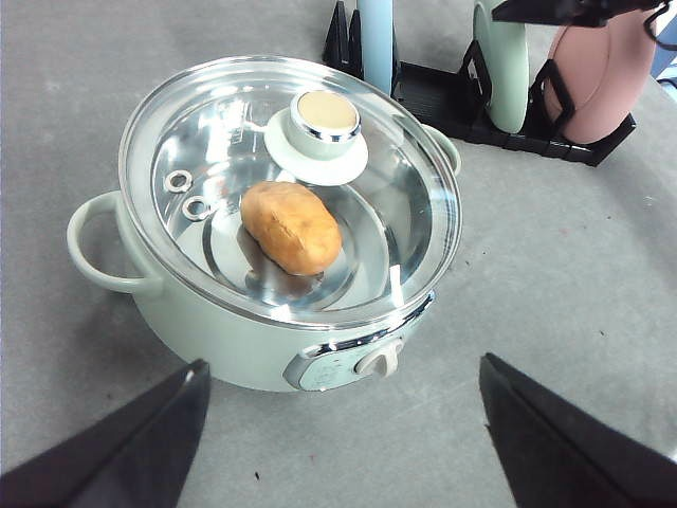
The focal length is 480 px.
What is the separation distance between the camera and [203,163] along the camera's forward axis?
1.305 ft

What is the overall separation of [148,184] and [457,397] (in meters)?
0.317

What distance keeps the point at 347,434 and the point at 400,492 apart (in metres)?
0.060

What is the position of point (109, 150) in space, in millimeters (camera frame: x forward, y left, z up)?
(480, 241, 102)

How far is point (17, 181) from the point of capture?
17.10 inches

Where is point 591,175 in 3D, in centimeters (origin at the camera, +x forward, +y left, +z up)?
(69.3, -34.4, 11.2)

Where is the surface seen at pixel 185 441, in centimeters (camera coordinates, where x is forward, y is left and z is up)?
(10.8, 3.7, -4.2)

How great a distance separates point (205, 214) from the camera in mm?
409

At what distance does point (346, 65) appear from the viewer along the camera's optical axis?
1.774 ft

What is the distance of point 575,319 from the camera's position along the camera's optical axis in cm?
53.3

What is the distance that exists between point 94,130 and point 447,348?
0.415m

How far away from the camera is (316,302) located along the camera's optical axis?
41.4cm

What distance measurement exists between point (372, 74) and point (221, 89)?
0.644ft

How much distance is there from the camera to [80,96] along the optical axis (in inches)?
19.96

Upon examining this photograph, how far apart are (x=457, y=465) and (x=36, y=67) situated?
22.74 inches

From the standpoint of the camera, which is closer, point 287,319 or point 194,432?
point 194,432

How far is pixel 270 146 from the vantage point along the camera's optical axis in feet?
1.021

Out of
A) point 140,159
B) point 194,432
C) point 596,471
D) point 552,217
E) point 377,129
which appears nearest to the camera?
point 596,471

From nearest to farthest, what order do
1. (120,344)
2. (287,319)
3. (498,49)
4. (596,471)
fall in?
(596,471) < (287,319) < (120,344) < (498,49)

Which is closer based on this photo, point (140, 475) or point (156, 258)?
point (140, 475)

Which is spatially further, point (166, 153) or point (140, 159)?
point (166, 153)

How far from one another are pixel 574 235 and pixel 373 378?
1.136 ft

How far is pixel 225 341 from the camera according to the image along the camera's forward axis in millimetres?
307
